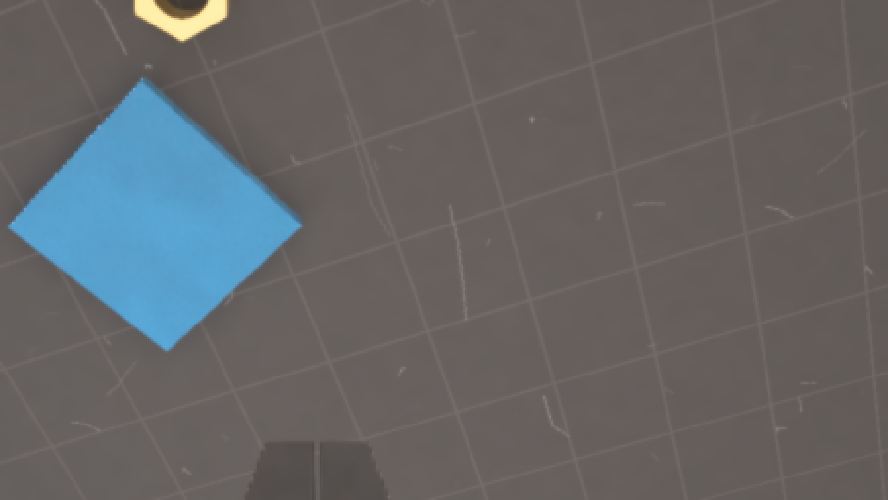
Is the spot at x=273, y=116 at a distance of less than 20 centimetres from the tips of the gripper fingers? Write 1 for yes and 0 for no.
1

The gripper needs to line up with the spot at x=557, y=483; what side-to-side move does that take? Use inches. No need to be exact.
3 to the right

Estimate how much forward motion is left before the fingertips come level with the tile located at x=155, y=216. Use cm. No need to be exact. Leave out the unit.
11

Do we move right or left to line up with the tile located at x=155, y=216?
left

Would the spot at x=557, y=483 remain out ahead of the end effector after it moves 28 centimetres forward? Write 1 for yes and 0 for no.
0

